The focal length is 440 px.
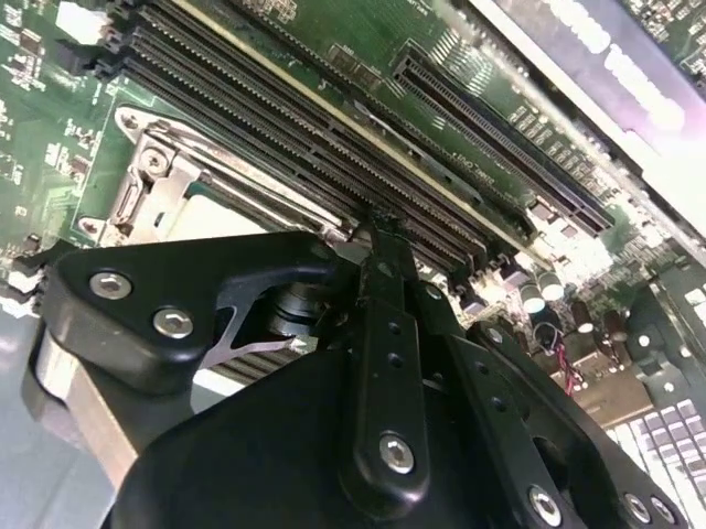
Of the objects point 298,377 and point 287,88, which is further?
point 287,88

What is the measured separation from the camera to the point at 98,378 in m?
0.067

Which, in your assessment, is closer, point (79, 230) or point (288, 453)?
point (288, 453)

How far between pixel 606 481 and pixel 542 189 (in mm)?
87

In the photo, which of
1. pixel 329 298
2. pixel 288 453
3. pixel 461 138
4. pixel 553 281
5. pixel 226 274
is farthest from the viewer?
pixel 553 281

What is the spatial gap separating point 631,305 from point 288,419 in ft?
0.554

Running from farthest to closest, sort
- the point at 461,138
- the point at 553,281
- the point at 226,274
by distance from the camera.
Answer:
1. the point at 553,281
2. the point at 461,138
3. the point at 226,274

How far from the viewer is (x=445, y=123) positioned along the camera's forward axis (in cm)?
13.6

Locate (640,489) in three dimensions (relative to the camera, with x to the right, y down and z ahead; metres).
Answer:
(0.053, 0.042, 0.080)

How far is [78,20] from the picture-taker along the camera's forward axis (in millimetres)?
107

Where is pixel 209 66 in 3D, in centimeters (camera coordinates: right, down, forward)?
(-4.1, -5.7, 12.6)

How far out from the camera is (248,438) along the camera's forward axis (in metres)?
0.062

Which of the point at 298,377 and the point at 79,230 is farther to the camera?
the point at 79,230

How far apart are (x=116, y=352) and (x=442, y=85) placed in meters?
0.101

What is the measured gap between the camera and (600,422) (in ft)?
0.587

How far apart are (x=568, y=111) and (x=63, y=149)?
16.0 centimetres

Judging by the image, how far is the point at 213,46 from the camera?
12.3cm

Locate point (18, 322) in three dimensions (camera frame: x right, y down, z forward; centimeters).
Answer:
(-15.2, 2.7, 19.8)

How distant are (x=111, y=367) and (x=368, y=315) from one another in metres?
0.048

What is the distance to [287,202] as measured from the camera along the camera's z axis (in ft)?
0.515

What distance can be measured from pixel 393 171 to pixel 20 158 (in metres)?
0.133

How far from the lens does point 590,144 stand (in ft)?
0.204

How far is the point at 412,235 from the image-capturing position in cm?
16.2
